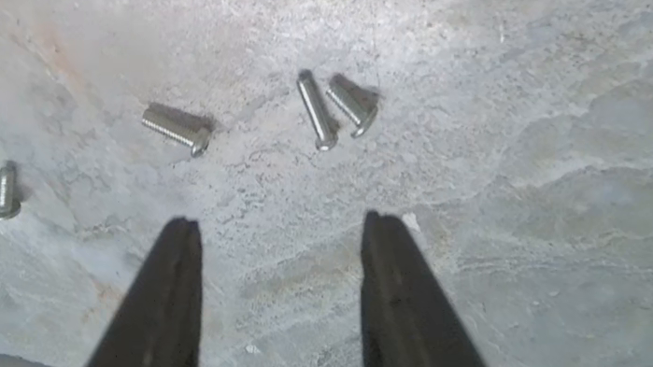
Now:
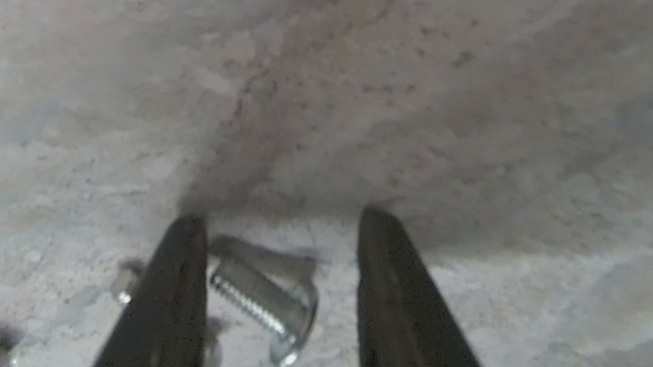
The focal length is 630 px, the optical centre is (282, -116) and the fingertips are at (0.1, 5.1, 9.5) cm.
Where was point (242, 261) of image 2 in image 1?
[341, 90]
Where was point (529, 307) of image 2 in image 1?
[485, 146]
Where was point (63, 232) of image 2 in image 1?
[257, 58]
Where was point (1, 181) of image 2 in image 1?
[237, 24]
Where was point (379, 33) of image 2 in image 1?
out of view
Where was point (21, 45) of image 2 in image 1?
out of view
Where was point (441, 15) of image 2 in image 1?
out of view
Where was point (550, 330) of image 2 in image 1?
[497, 165]
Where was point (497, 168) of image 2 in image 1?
[471, 51]
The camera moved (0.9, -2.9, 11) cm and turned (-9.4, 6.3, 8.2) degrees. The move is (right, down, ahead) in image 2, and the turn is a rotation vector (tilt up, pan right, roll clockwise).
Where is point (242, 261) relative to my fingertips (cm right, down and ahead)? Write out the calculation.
In image 1: (341, 90)
Lens distortion: small
With the camera's turn undone = (341, 90) rotated by (9.4, -6.3, -8.2) degrees = (291, -25)
Shift in y = -25 - 261 = -286 px
Pixels from centre = -25 - (-116) = 91 px
Depth = (focal length * move down - pixels from centre * move ahead) / shift = (630 * (-2.9) - 91 * 11) / (-286) = (-1827 - 1001) / (-286) = -2828 / (-286) = 9.9 cm
Right of the camera ~ -0.6 cm
Down from the camera ~ 5.5 cm
From the fingertips = (right, down, depth) - fingertips = (-0.6, 5.5, 9.9) - (0.1, 5.1, 9.5) = (-0.7, 0.4, 0.4) cm
If I closed now, would that point be between the fingertips? yes
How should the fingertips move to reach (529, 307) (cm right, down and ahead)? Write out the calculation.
In image 1: (485, 146)
Lens distortion: small
With the camera's turn undone = (485, 146) rotated by (9.4, -6.3, -8.2) degrees = (428, 2)
Shift in y = 2 - 307 = -305 px
Pixels from centre = 2 - (-116) = 118 px
Depth = (focal length * move down - pixels from centre * move ahead) / shift = (630 * (-2.9) - 118 * 11) / (-305) = (-1827 - 1298) / (-305) = -3125 / (-305) = 10.2 cm
Right of the camera ~ 4.1 cm
Down from the camera ~ 6.3 cm
From the fingertips = (right, down, depth) - fingertips = (4.1, 6.3, 10.2) - (0.1, 5.1, 9.5) = (4.0, 1.2, 0.7) cm
If I closed now, would that point be between the fingertips? maybe
